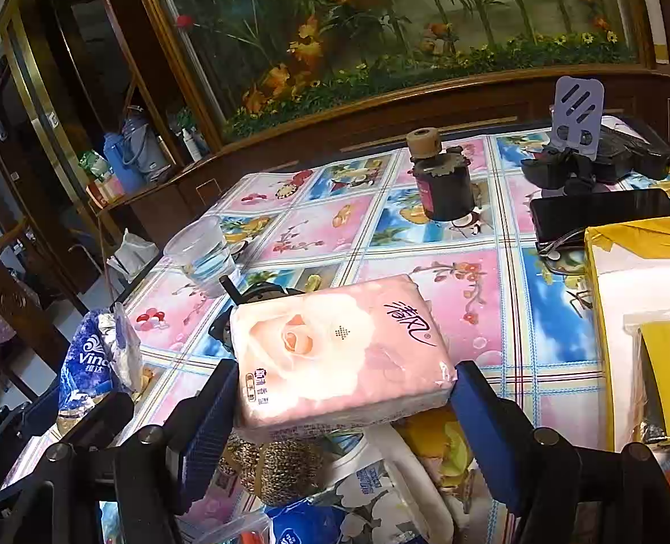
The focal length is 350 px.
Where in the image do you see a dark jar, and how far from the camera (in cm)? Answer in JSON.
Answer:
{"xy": [442, 188], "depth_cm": 32.9}

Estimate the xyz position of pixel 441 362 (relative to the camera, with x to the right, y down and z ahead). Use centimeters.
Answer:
(3.5, 3.0, 11.0)

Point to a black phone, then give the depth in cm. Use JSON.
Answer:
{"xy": [602, 214], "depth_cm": 24.9}

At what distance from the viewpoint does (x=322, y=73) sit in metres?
1.195

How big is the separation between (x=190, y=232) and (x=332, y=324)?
31.9 centimetres

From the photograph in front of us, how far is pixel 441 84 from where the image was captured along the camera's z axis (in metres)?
1.038

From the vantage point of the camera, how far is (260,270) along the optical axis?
1.333 feet

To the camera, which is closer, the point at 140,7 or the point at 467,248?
the point at 467,248

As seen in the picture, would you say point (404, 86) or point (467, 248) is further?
point (404, 86)

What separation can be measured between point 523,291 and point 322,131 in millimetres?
1188

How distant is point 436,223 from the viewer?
0.354 m

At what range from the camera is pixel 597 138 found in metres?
0.241

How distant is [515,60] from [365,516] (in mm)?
1310

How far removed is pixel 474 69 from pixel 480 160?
833 mm

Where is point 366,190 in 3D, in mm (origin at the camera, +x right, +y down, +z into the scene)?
(44, -113, 476)

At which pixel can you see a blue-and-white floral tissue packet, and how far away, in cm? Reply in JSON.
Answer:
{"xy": [351, 533], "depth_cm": 11.8}

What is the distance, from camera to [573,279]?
22.5 cm

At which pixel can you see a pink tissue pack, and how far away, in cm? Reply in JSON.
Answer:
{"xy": [340, 351], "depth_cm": 11.5}

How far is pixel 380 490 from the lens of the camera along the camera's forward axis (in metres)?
0.135

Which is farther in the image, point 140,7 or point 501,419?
point 140,7

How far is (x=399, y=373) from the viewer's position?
0.108 m

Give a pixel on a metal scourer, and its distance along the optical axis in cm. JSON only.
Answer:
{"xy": [271, 470], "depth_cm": 15.3}
